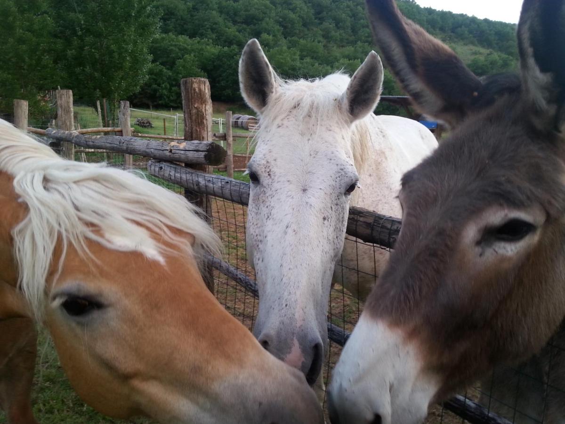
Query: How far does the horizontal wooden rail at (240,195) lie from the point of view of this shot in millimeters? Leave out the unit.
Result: 1320
